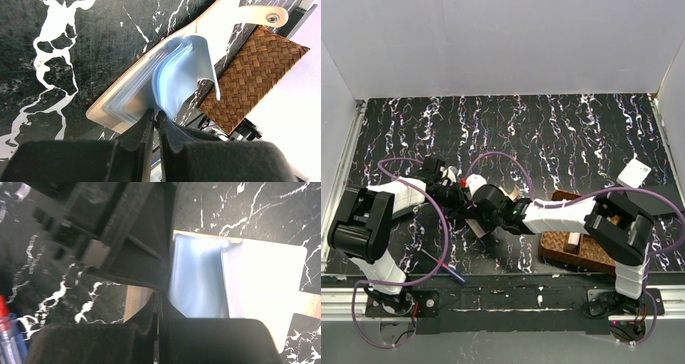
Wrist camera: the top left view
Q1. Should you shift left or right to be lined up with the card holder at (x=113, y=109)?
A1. My answer: left.

